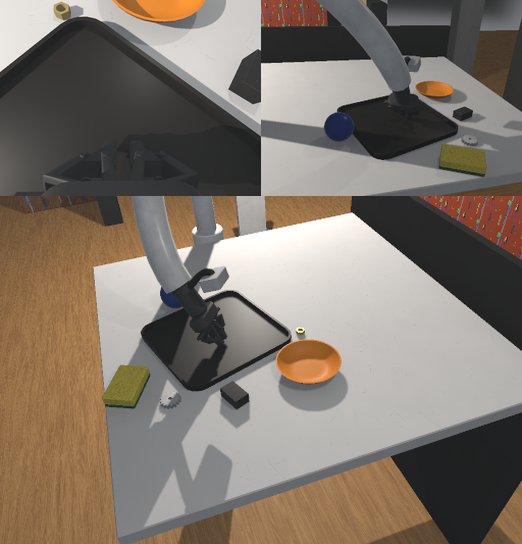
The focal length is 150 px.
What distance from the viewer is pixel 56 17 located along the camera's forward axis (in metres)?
0.169

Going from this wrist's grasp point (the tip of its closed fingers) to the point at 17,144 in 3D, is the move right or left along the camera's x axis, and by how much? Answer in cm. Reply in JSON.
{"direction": "left", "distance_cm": 9.0}

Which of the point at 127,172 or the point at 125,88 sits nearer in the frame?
the point at 127,172

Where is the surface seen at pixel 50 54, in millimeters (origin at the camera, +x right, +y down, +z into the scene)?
(-83, -45, 151)

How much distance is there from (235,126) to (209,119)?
2.3cm

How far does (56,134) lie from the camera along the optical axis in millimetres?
129

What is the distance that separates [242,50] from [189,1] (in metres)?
0.087

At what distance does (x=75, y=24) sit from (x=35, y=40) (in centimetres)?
4.6

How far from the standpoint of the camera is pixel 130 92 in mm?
146

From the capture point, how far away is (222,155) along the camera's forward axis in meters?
0.136

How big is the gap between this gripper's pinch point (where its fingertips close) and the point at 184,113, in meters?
0.069

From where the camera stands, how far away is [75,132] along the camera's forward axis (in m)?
0.131

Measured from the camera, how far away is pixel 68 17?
0.169 m

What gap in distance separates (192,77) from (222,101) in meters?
0.039

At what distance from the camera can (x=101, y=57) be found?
0.155 m

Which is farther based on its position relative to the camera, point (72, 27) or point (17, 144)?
point (72, 27)

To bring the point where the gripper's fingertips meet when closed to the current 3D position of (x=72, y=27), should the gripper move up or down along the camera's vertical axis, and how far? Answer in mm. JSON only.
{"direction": "up", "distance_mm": 118}

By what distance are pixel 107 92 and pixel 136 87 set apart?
0.097 ft

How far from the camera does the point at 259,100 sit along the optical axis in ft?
0.484

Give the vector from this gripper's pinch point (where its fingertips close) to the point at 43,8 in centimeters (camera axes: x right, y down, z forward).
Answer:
(-9.6, -14.7, 4.9)

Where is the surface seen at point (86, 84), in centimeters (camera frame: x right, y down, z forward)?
(-4.3, -1.3, 14.5)

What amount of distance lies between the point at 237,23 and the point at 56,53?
22.5cm

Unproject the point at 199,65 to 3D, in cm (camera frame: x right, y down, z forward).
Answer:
(7.8, -3.7, 16.6)

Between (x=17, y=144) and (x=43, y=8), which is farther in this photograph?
(x=43, y=8)

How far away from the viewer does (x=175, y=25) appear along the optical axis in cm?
18.0
